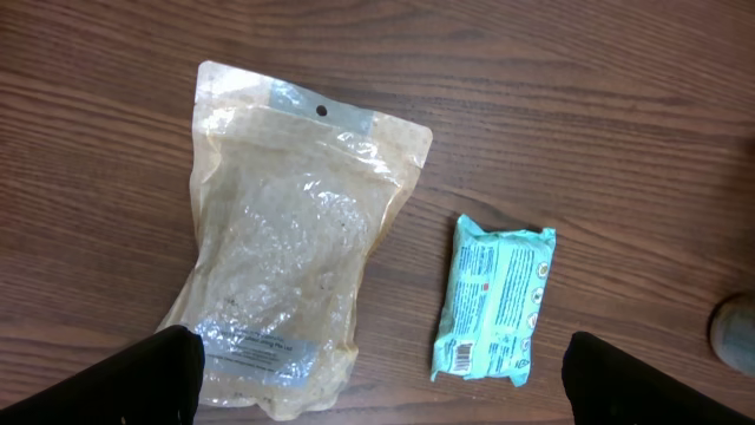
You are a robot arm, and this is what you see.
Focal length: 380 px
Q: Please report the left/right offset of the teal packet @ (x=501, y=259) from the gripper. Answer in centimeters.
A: right by 8.9 cm
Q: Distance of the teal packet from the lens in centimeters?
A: 27.5 cm
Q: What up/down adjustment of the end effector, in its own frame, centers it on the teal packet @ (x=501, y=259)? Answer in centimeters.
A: down by 7.8 cm
